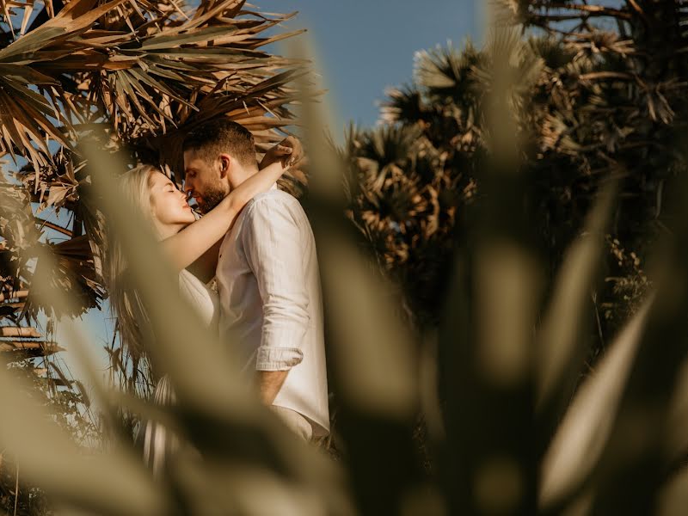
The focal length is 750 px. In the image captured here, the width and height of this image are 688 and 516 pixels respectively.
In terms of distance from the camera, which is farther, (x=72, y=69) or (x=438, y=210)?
(x=438, y=210)

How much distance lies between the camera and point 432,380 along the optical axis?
60cm

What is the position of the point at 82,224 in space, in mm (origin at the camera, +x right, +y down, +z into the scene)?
(-1577, -205, 4517)

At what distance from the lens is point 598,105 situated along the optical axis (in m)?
9.48

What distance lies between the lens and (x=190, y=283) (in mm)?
1850

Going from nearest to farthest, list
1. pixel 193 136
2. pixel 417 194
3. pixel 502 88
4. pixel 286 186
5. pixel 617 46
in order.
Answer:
pixel 502 88
pixel 193 136
pixel 286 186
pixel 617 46
pixel 417 194

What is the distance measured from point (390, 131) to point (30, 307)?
7603 millimetres

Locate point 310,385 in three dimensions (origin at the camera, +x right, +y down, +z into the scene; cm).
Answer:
(-8, 29, 173)

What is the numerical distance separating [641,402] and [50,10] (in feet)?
12.5

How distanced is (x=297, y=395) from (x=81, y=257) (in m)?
3.16

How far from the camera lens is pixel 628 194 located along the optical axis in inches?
288

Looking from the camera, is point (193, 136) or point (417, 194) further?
point (417, 194)

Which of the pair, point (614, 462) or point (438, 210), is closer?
point (614, 462)

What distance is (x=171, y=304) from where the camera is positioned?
14.1 inches

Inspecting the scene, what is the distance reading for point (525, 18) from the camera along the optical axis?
283 inches

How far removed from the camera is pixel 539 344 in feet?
1.77

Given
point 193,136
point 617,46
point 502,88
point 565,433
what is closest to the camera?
point 502,88

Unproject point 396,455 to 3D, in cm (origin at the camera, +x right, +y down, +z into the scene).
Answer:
(3, 10, 38)

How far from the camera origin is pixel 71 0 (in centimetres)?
375

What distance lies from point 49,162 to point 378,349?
407 cm

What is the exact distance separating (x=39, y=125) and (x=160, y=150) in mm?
834

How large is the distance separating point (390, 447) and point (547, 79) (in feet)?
34.2

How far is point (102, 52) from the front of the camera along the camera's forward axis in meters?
3.87
